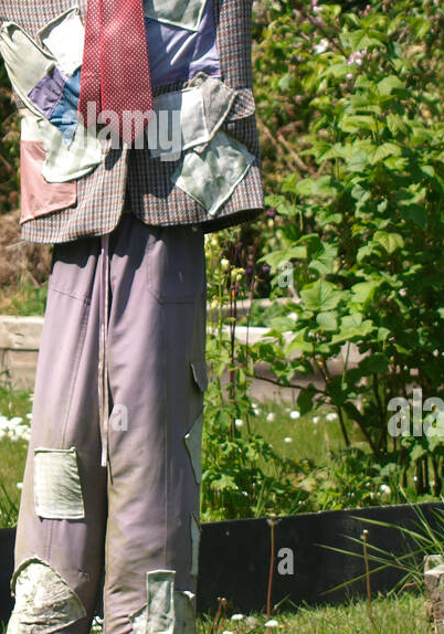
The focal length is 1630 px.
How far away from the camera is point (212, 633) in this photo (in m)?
3.95

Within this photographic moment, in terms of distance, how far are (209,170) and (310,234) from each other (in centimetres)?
110

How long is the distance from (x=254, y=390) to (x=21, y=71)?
9.77 feet

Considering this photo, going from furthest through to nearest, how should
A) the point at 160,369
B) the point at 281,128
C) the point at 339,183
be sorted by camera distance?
1. the point at 281,128
2. the point at 339,183
3. the point at 160,369

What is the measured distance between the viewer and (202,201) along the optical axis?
11.6 feet

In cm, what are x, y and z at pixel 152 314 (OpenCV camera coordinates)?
(-15, -1, 354)

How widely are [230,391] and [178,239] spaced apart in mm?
1522

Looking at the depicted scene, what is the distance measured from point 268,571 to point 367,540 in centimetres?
29

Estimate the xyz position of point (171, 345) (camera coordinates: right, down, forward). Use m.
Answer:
(-0.11, 0.06, 3.55)

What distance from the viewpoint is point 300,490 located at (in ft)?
15.7

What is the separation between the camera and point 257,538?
4.37 m

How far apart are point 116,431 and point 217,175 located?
1.96ft

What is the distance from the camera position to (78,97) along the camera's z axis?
11.6ft

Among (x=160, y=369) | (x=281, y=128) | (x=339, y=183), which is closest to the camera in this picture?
(x=160, y=369)

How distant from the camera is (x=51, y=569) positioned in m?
3.61

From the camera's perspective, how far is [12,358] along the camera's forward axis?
22.7 ft

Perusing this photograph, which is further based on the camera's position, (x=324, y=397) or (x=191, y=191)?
(x=324, y=397)

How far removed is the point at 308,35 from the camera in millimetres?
6662

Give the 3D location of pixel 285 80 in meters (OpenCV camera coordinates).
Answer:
(0.20, -0.73, 5.03)

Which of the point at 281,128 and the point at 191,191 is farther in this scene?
the point at 281,128

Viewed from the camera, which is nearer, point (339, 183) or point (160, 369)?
point (160, 369)

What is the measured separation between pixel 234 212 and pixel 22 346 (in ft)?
11.3

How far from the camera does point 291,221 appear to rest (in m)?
4.91
